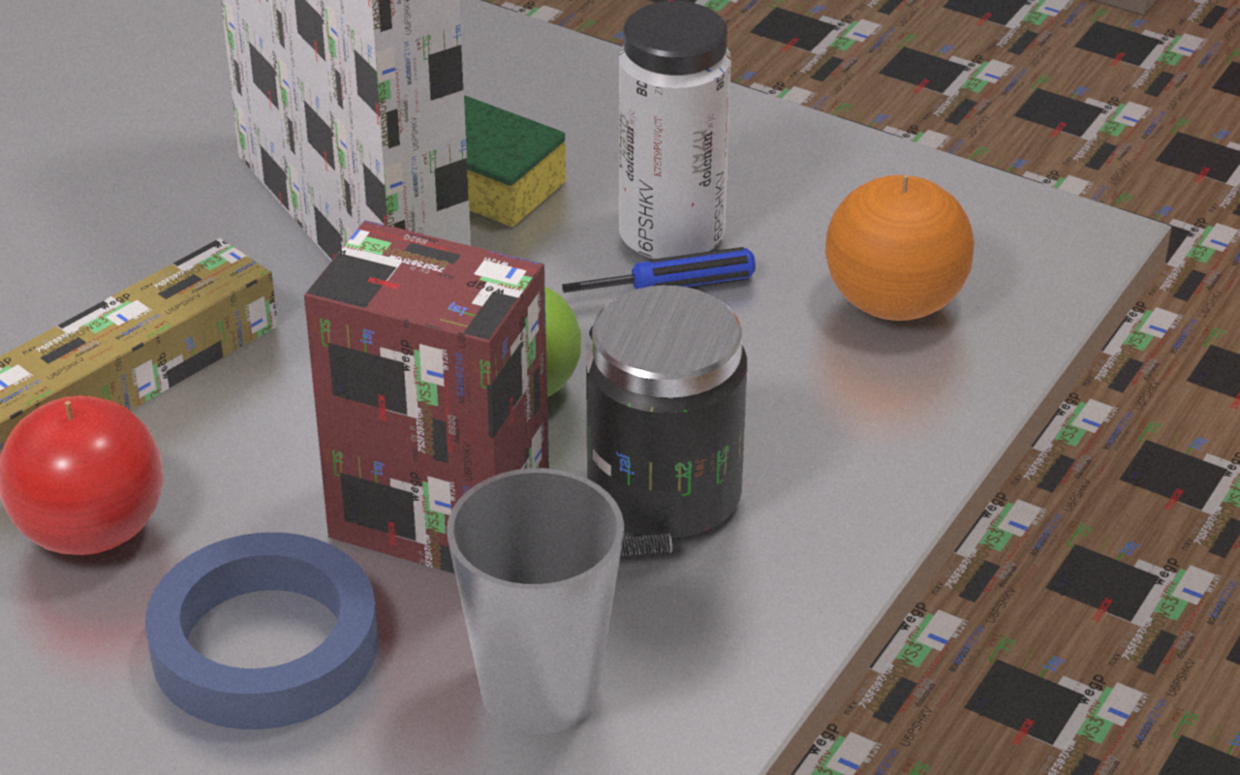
Give me the depth of the jar @ x=673, y=129. (in centimetres) Just the number. 138
How far off is the point at x=521, y=379 from whoever took this picture? (in centimetres) Just the number. 120
For this image, determine the depth of the box @ x=422, y=384. (in centimetres) Just the number. 118
Depth reading at the point at x=450, y=471? (in centimetres) Just the number. 121
Work out which of the screwdriver @ x=681, y=271 and the point at x=1043, y=658 is closer to the camera. screwdriver @ x=681, y=271
How far away does the point at x=457, y=259 sit from the point where this was shot? (in centimetres) Just the number. 119
